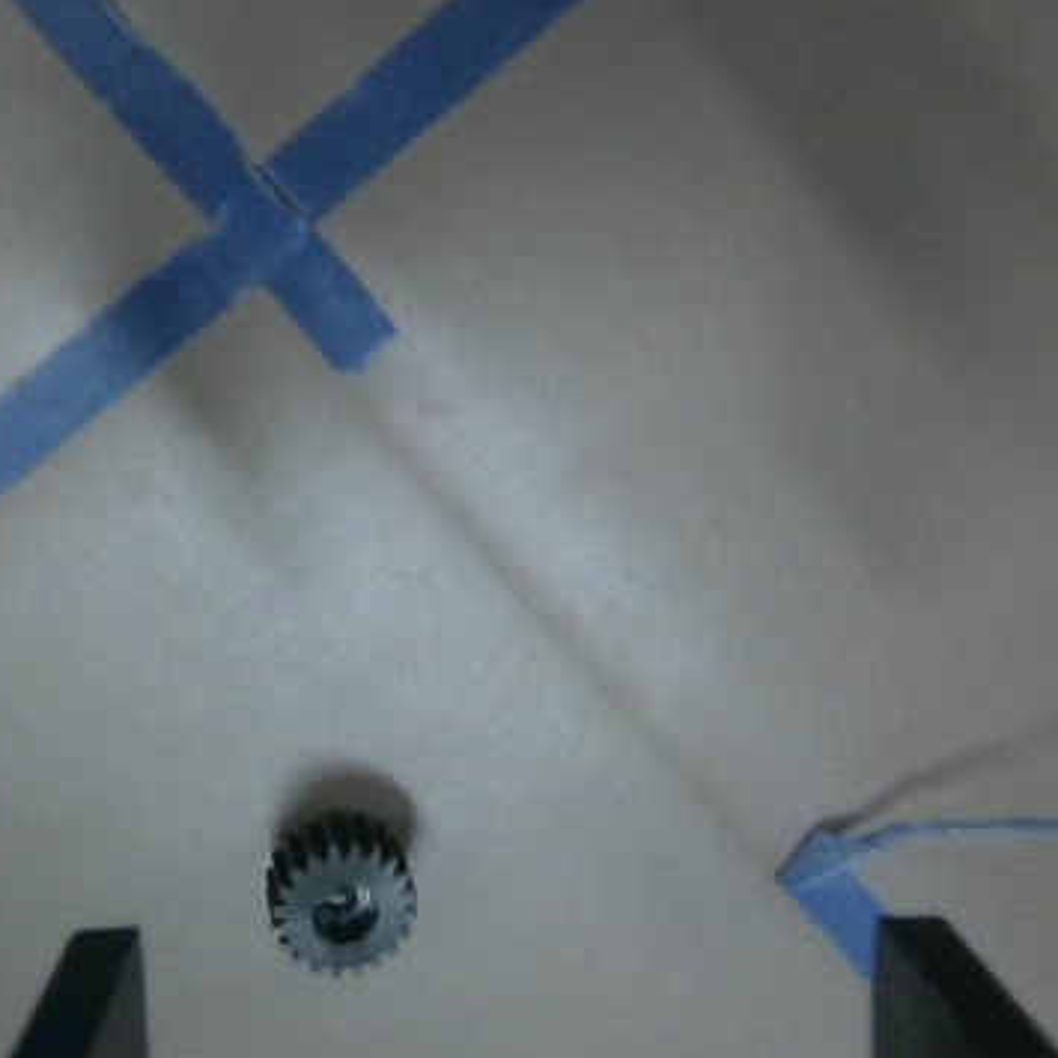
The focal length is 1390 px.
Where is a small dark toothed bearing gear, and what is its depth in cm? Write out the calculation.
Pixel: (344, 901)
Edge pixels: (315, 821), (362, 963)
Size in the image = √((362 - 315)² + (963 - 821)²) = 150 px
Actual size ≈ 2.4 cm
Distance from the camera = focal length × actual size / size in the image = 1390 × 2.4 / 150 = 22.2 cm
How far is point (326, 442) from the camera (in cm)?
18.8
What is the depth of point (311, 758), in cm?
20.8
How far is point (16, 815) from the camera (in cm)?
21.3
